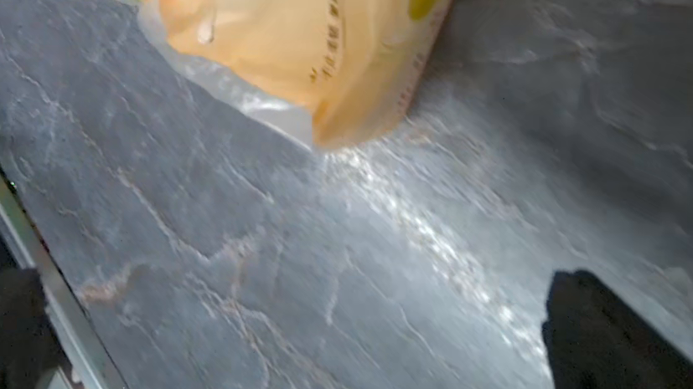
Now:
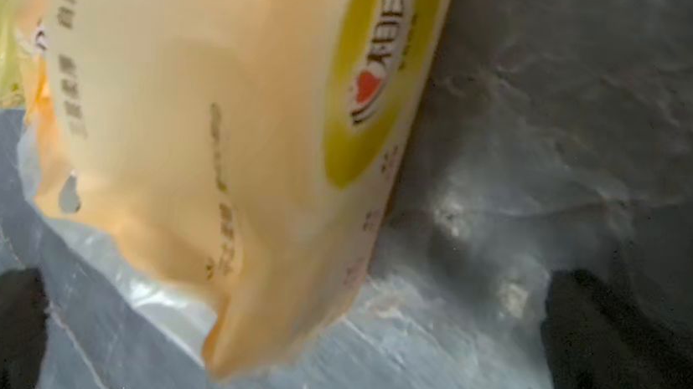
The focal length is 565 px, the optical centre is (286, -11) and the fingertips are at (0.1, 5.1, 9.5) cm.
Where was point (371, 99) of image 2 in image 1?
out of view
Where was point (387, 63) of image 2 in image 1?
out of view
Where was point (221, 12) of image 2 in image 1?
out of view
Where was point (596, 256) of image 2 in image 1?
[571, 85]
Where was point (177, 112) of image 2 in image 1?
out of view
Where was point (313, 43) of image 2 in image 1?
out of view
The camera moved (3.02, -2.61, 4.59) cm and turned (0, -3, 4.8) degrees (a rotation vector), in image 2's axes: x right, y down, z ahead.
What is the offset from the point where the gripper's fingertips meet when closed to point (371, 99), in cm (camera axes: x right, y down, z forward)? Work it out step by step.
Same point in image 1: out of view, so can't triangulate
Estimated depth ≈ 9.0 cm
Right of the camera ≈ 1.4 cm
Down from the camera ≈ 1.6 cm
From the fingertips = (right, down, depth) − fingertips = (1.4, 1.6, 9.0) − (0.1, 5.1, 9.5) = (1.3, -3.5, -0.5) cm
Between the fingers? no
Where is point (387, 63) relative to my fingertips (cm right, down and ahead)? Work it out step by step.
Same point in image 1: out of view, so can't triangulate
Estimated depth ≈ 9.0 cm
Right of the camera = (x − centre x) × depth / focal length = (387 − 286) × 9.0 / 565 = 1.6 cm
Down from the camera = (y − centre y) × depth / focal length = (63 − (-11)) × 9.0 / 565 = 1.2 cm
From the fingertips = (right, down, depth) − fingertips = (1.6, 1.2, 9.0) − (0.1, 5.1, 9.5) = (1.5, -3.9, -0.5) cm
Between the fingers? no
